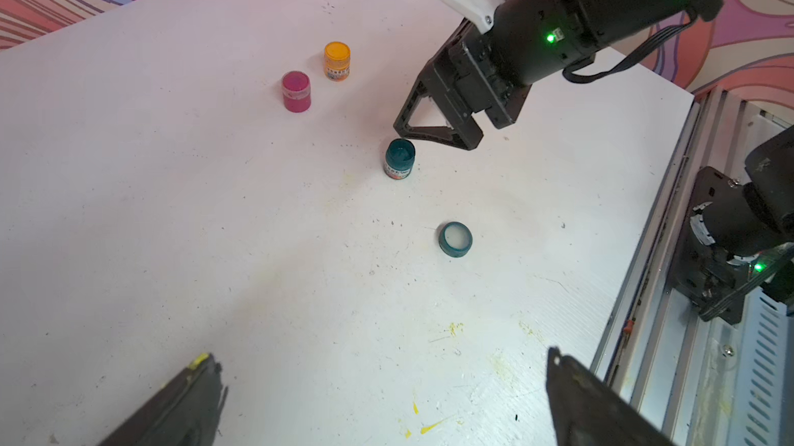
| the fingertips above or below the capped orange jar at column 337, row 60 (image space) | below |
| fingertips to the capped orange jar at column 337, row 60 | 39.2 cm |
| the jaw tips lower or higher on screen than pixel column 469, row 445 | higher |
